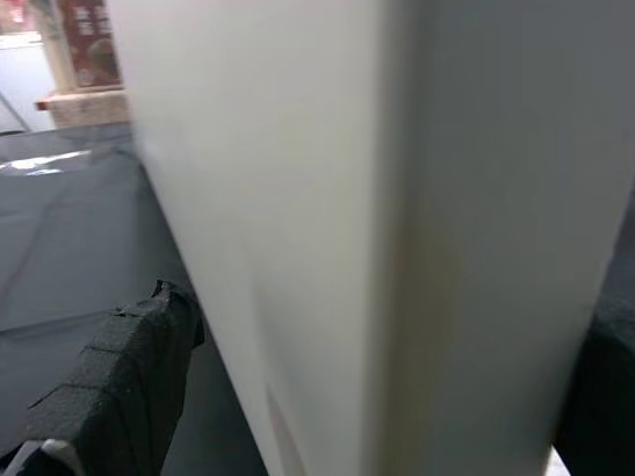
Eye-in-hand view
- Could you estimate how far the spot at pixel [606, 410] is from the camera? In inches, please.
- 2.8 in.
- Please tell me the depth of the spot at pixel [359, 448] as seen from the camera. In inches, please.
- 2.6 in.
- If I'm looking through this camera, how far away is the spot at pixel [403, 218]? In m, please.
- 0.046 m.
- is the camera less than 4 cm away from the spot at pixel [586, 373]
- No.
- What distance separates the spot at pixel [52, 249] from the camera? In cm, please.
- 37.5 cm.
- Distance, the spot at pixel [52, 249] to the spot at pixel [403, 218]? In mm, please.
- 394 mm.
